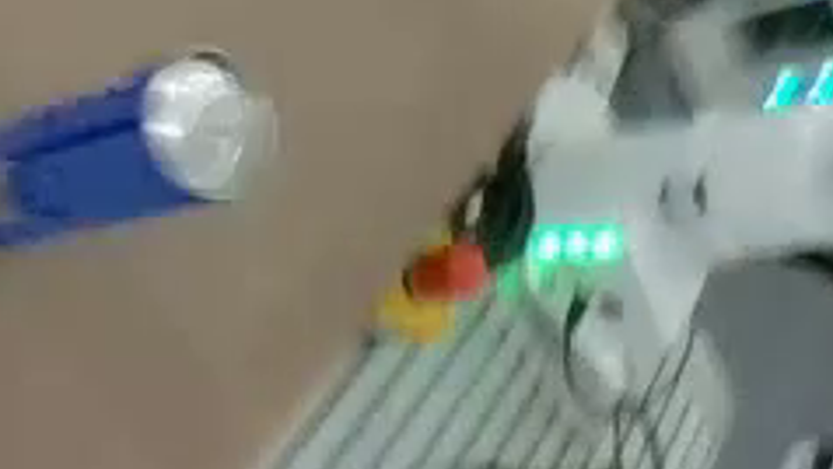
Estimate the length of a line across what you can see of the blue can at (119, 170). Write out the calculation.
Physical span ~ 4.6 cm
Endpoints: (91, 92), (136, 217)
Apparent span = sqrt((136 - 91)**2 + (217 - 92)**2) = 133 px
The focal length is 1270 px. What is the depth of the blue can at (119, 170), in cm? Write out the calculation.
Depth = focal length * physical span / apparent span = 1270 * 4.6 / 133 = 43.9 cm
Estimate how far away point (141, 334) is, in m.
0.544
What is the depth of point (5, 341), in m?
0.487
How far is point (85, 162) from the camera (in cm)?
42.4
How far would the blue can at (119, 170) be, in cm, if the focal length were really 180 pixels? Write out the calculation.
Depth = focal length * physical span / apparent span = 180 * 4.6 / 133 = 6.2 cm
